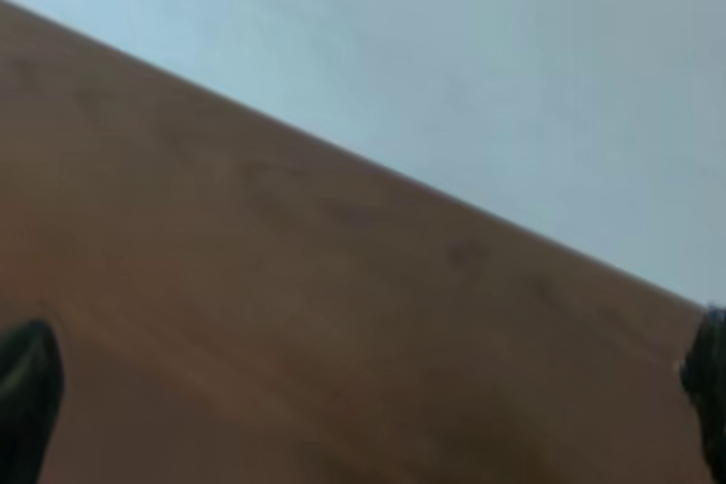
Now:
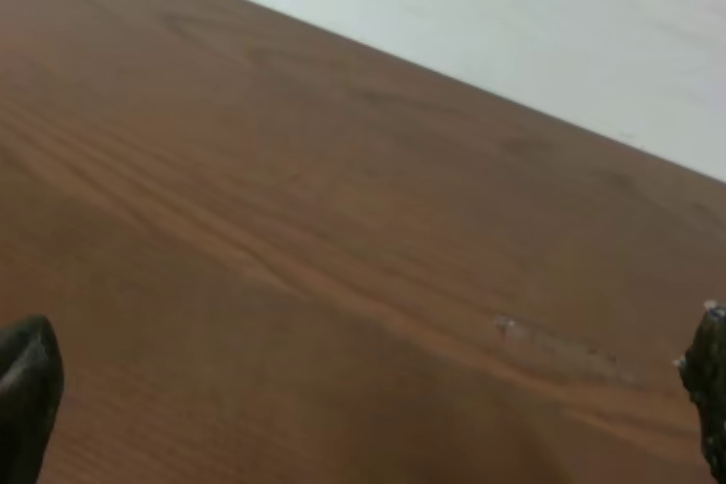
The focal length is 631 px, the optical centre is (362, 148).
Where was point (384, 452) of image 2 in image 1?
out of view
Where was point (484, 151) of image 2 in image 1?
[430, 264]
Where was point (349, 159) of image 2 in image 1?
[317, 285]
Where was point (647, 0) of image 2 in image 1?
[569, 137]
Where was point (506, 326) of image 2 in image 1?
[423, 438]
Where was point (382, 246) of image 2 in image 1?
[336, 370]
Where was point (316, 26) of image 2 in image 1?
[300, 133]
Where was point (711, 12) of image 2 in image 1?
[621, 149]
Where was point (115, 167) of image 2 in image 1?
[136, 310]
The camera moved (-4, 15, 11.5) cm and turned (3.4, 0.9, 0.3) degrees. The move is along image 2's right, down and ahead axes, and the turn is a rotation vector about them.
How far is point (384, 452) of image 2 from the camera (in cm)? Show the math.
Same point in image 1: out of view, so can't triangulate
Depth: about 27.0 cm
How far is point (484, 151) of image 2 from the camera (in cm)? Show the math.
Same point in image 1: (430, 264)
Lens distortion: small
Without the rotation = (430, 264) rotated by (-3.4, -0.9, -0.3) degrees = (422, 303)
Disparity in y = 303 - 151 = 152 px
Pixels from centre = 303 - 148 = 155 px
Depth = (focal length * move down - pixels from centre * move ahead) / disparity = (631 * 15 - 155 * 11.5) / 152 = (9465 - 1782.5) / 152 = 7682.5 / 152 = 50.5 cm
